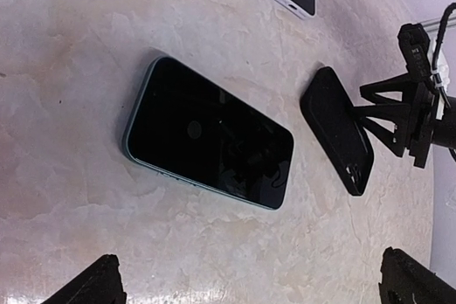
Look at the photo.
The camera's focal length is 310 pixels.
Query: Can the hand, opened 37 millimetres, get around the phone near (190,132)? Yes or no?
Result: no
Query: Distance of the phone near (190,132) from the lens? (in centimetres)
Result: 19.8
